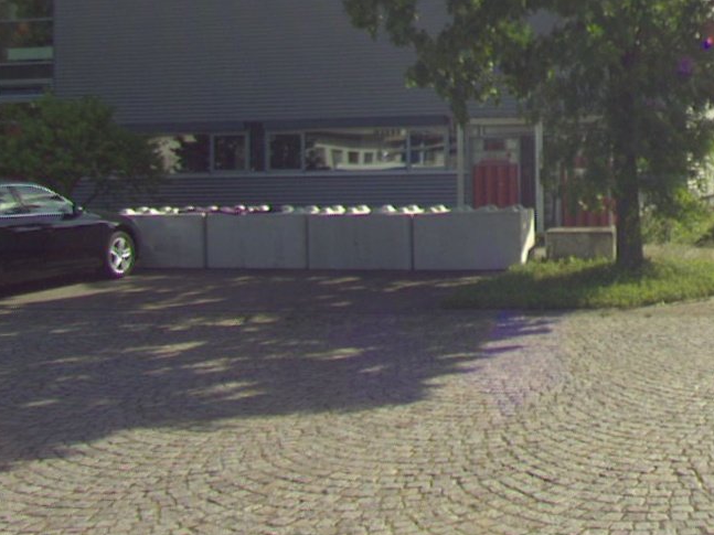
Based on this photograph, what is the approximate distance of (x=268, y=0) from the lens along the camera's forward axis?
94.6 ft

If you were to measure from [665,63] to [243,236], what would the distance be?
24.5ft

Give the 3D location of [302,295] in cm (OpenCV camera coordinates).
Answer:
(-60, 31, 1401)

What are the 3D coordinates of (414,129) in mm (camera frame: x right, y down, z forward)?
(1427, -3324, 27595)

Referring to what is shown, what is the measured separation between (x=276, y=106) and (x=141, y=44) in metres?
4.17

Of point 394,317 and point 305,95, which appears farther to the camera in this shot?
point 305,95

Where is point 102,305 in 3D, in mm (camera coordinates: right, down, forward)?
(-2900, 378, 14071)

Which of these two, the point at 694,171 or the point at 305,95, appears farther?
the point at 305,95

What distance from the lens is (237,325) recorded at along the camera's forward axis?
1185 centimetres

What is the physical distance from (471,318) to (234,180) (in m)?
18.8

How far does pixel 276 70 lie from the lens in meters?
28.9

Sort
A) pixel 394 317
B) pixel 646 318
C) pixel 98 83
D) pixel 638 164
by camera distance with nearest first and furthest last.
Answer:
pixel 646 318, pixel 394 317, pixel 638 164, pixel 98 83

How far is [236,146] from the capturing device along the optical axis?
32.8m

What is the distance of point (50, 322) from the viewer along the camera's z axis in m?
12.8

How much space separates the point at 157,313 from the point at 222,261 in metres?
4.02

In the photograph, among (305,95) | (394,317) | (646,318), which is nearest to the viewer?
(646,318)

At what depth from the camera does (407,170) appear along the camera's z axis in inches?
1092

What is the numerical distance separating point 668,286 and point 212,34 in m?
19.6

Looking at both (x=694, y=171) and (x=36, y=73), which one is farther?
(x=36, y=73)

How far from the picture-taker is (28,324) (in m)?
12.8

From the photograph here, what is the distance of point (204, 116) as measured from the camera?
29.7m

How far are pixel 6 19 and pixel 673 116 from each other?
2435 centimetres

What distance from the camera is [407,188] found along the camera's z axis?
27692 millimetres
